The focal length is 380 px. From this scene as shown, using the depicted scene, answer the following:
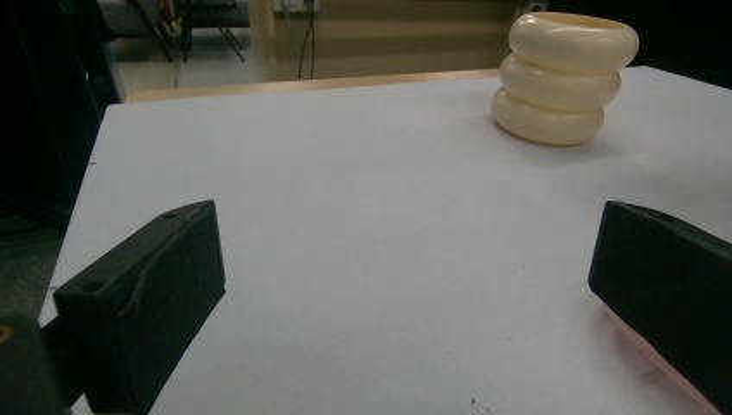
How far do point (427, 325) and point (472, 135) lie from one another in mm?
230

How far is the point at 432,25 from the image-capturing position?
1.649 metres

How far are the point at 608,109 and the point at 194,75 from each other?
281.9cm

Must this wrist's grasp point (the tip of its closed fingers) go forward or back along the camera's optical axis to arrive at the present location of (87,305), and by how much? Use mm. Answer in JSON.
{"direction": "back", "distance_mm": 58}

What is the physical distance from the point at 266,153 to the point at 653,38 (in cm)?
137.4

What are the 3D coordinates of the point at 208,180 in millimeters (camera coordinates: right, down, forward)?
(-110, -19, 261)

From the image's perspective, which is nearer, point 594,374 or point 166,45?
point 594,374

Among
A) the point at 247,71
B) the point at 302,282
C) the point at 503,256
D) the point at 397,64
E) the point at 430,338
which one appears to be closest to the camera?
the point at 430,338

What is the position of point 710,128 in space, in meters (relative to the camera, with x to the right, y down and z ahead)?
(0.380, -0.087, 0.410)

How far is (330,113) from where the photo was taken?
377 mm

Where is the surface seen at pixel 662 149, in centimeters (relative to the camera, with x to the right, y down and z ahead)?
(28.4, -5.6, 35.7)

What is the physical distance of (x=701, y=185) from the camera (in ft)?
0.989

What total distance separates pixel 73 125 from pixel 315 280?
4.327 feet

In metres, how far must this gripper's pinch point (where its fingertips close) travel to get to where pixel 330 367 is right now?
0.073

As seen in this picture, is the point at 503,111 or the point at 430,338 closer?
the point at 430,338

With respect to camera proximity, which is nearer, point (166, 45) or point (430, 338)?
point (430, 338)

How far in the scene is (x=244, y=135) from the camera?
323 millimetres

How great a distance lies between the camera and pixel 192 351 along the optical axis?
0.501 feet

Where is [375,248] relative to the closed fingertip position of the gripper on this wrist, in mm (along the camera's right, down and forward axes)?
(-4, 15, 101)

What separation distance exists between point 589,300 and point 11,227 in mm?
1644

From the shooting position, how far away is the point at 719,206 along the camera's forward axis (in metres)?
0.278

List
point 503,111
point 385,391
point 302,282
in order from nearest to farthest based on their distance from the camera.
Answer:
point 385,391 < point 302,282 < point 503,111

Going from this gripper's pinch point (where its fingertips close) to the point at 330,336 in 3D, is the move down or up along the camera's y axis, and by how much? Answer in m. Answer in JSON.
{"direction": "down", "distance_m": 0.049}

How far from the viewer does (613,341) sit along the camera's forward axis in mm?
171

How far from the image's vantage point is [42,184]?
3.827 feet

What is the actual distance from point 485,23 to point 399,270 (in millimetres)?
1838

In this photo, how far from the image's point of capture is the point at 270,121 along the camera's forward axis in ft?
1.154
